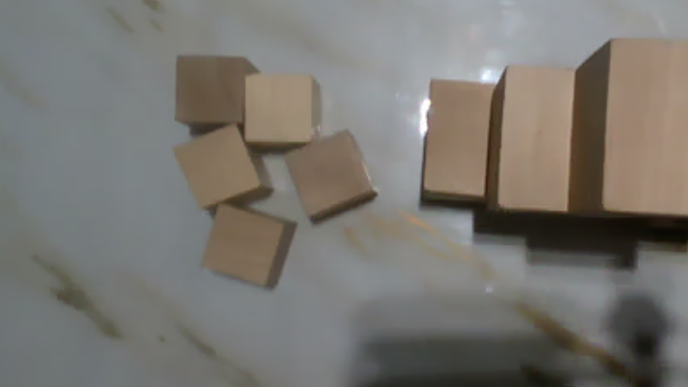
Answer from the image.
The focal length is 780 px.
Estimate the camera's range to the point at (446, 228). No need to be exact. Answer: roughly 361 millimeters
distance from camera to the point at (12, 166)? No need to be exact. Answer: roughly 384 millimeters
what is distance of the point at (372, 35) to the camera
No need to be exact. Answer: roughly 369 millimeters
